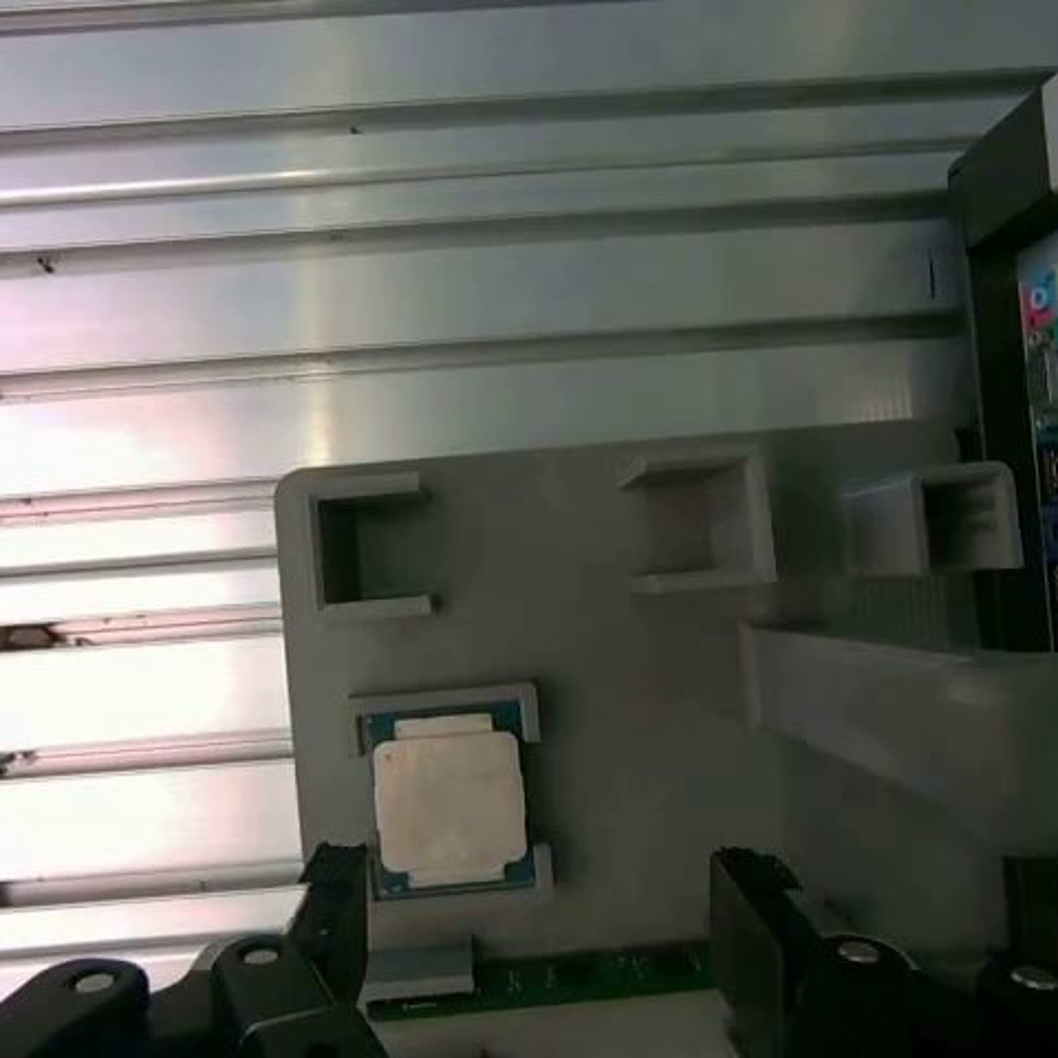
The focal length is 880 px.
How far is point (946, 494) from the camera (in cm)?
25.0
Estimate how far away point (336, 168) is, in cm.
28.0
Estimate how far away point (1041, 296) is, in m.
0.253
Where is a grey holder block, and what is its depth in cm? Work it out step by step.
Location: (933, 519)
Edge pixels: (847, 528), (1014, 513)
Span in the image = sqrt((1014 - 847)^2 + (528 - 513)^2) = 168 px
True span ≈ 4.5 cm
Depth = focal length * true span / span in the image = 880 * 4.5 / 168 = 23.6 cm
